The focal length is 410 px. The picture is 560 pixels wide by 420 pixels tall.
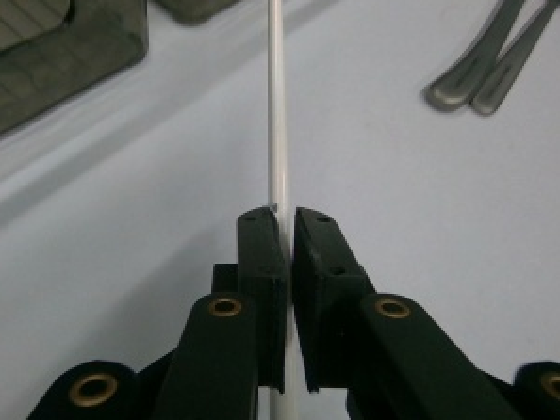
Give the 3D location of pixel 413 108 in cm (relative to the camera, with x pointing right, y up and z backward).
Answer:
(6.3, 4.8, -20.1)

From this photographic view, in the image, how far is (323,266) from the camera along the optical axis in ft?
0.265

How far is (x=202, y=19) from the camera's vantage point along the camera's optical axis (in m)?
0.195

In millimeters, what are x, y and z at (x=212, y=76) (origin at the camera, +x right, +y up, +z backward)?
(-31, 61, -184)

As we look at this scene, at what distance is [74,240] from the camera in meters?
0.135

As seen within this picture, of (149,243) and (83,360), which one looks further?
(149,243)

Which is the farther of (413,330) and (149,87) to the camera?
(149,87)

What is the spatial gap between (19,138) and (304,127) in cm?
11.5

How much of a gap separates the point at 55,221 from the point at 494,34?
0.798 ft

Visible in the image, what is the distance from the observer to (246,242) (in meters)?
0.091

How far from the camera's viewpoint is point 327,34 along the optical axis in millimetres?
214

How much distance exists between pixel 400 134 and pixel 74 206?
14.1 centimetres

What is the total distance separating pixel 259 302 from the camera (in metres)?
0.079

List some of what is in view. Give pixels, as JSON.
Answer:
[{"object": "white chopstick", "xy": [278, 104]}]

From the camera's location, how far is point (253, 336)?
6.4 cm

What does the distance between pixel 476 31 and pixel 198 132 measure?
0.176 m

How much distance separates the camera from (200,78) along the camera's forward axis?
0.182 meters

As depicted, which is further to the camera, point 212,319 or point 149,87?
point 149,87
